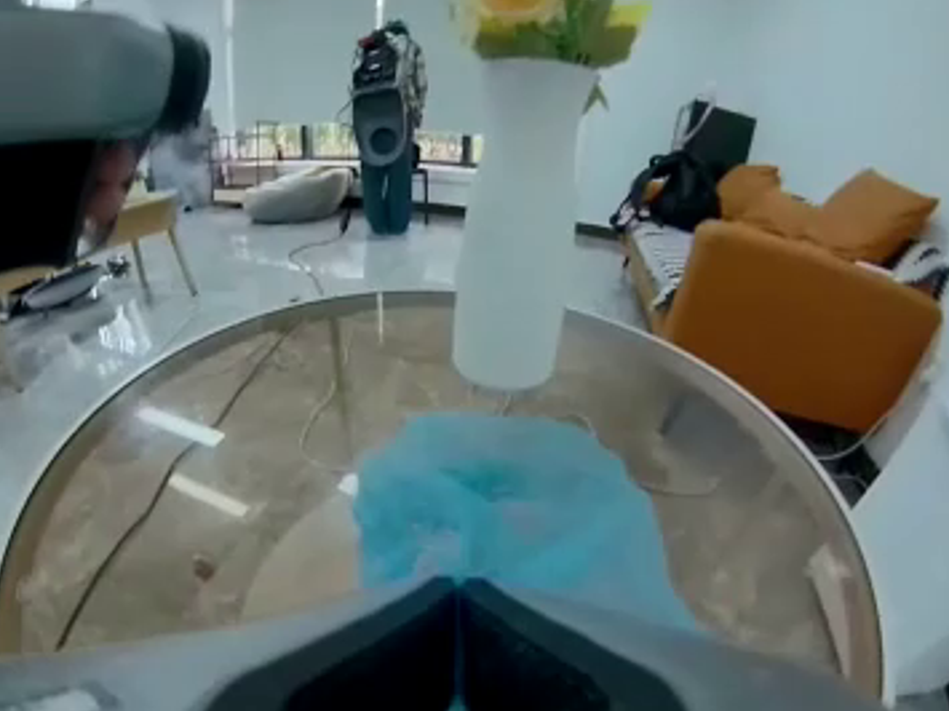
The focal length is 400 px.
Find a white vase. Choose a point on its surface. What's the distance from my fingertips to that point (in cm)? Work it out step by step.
Where the fingertips would meet: pixel (436, 565), depth ≈ 10.7 cm
White vase: pixel (522, 204), depth ≈ 27.2 cm
Ahead = object depth - fingertip depth = 27.2 - 10.7 = 16.5 cm
Right of the fingertips ≈ 5.0 cm
Down from the fingertips ≈ -17.4 cm
Straight-line distance = √(ahead² + right² + down²) = √(16.5² + 5.0² + (-17.4)²) = 24.5 cm
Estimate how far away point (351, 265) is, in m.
2.125
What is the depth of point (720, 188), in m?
1.870
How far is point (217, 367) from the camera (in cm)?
37.8
